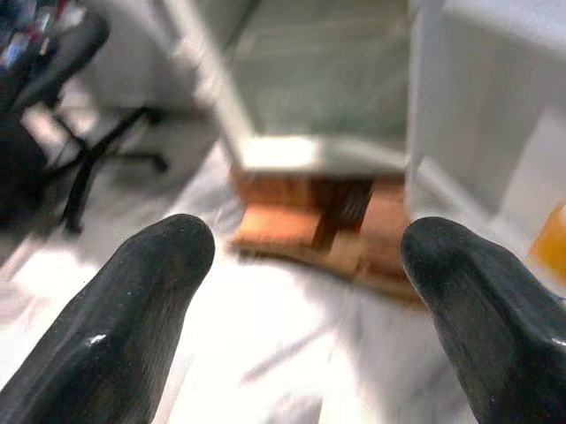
Depth reading at the surface at x=222, y=215? Tell me briefly. Answer: Roughly 1106mm.
Let me know the depth of the surface at x=242, y=252. Tell me briefly. Answer: It's about 1008mm away.
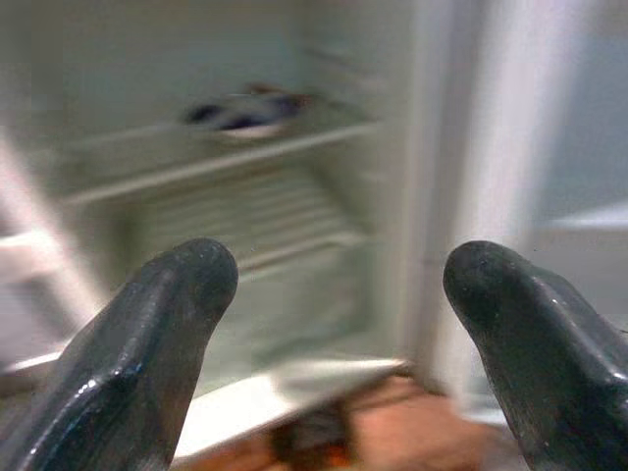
Depth reading at the surface at x=515, y=327? Tell me briefly. Answer: Roughly 77mm.
Let me know the depth of the surface at x=150, y=368. Tell me briefly. Answer: It's about 62mm away.
